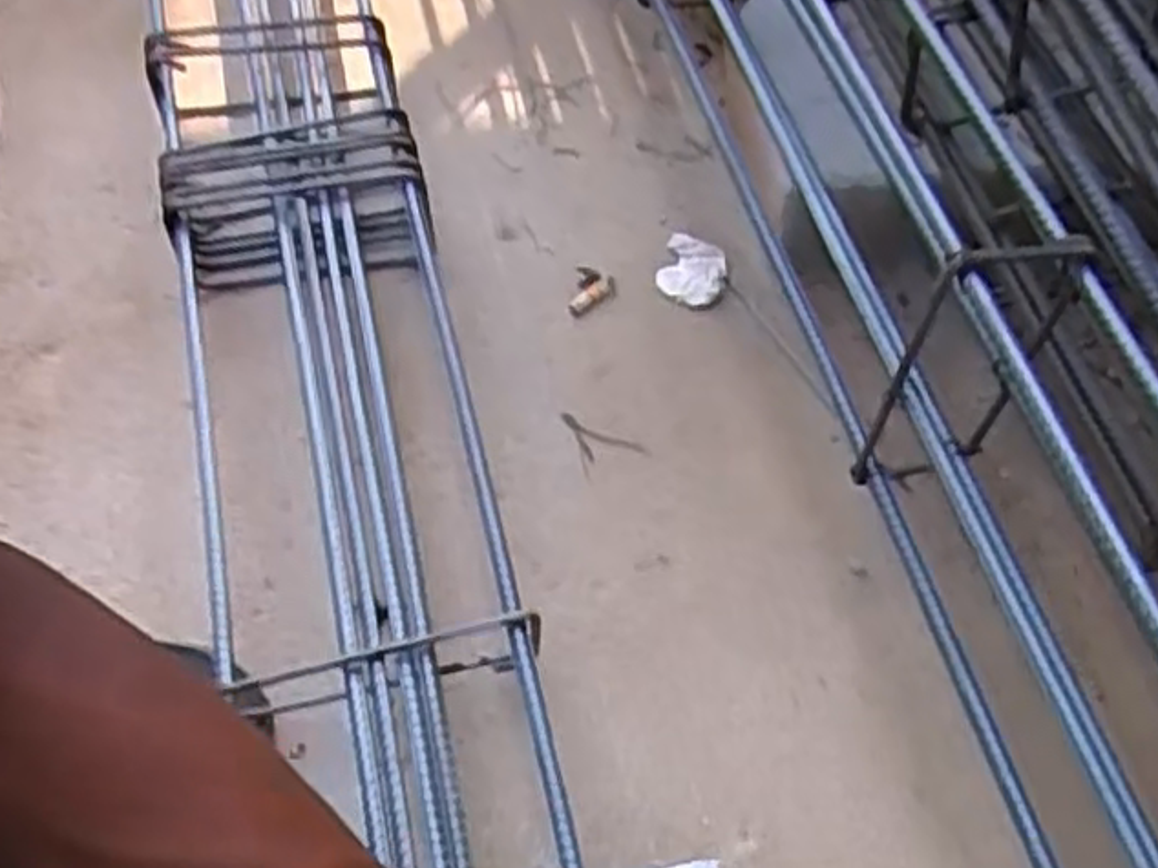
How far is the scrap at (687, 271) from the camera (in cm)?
76.1
